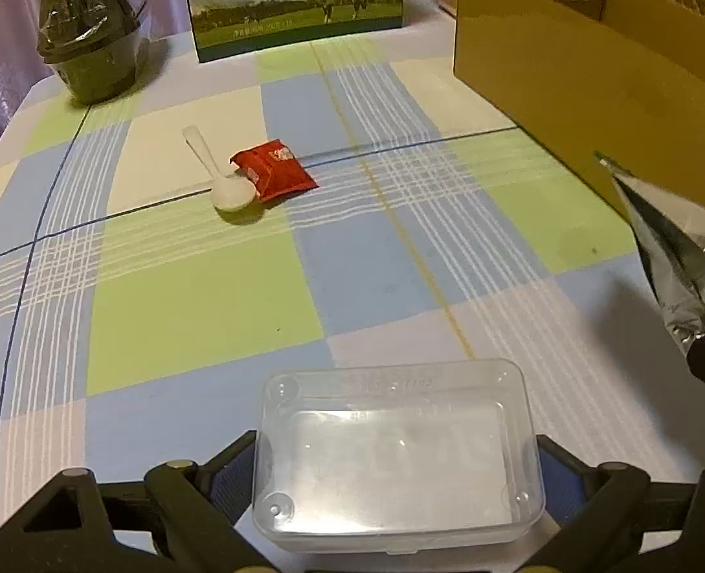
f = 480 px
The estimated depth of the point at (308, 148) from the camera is 0.40 m.
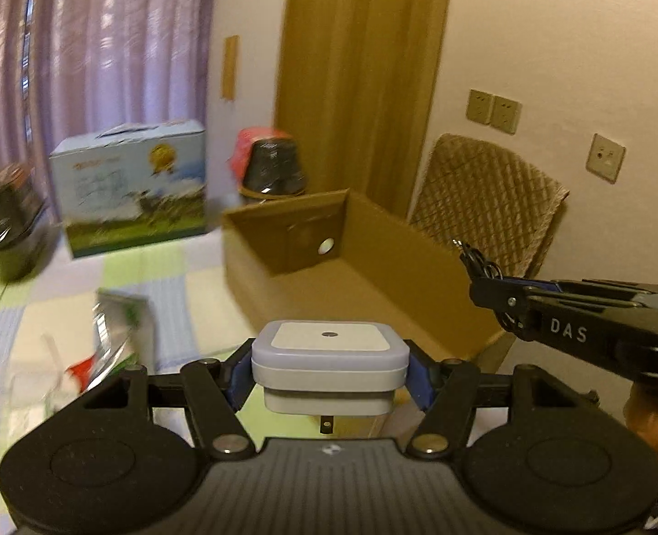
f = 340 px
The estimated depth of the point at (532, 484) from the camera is 0.04 m.
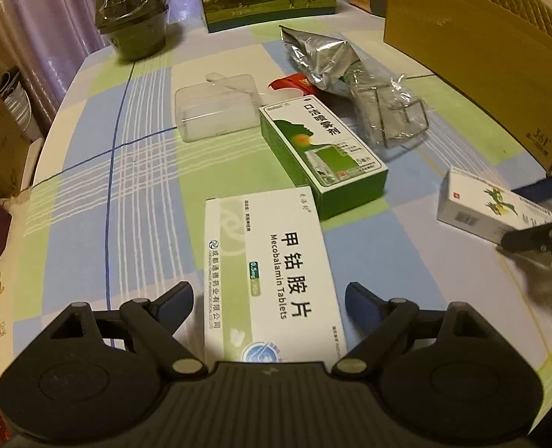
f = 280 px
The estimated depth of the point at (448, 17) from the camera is 0.24 m.
